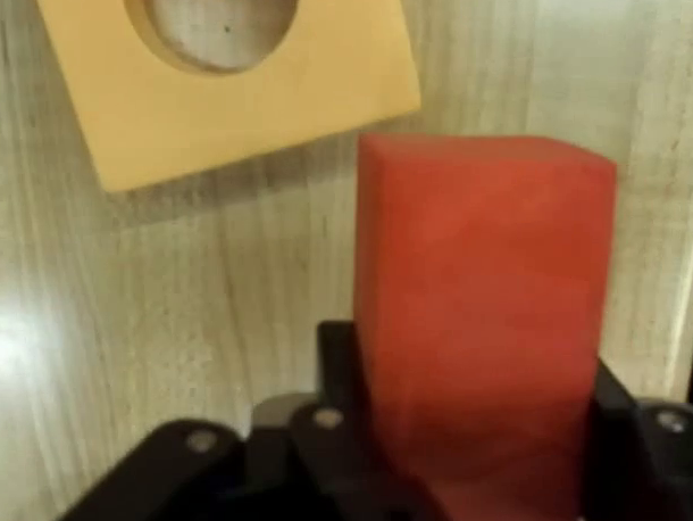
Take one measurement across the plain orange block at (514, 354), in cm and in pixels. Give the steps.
Physical size ~ 3.8 cm
Edges: (362, 349), (597, 357)
Size in the image = sqrt((597 - 362)**2 + (357 - 349)**2) = 235 px
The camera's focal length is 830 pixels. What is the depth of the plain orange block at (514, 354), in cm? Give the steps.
Depth = focal length * physical size / size in the image = 830 * 3.8 / 235 = 13.4 cm
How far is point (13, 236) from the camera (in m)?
0.219
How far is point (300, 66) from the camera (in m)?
0.181
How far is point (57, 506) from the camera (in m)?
0.244
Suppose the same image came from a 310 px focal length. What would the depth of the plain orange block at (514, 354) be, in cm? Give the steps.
Depth = focal length * physical size / size in the image = 310 * 3.8 / 235 = 5.0 cm
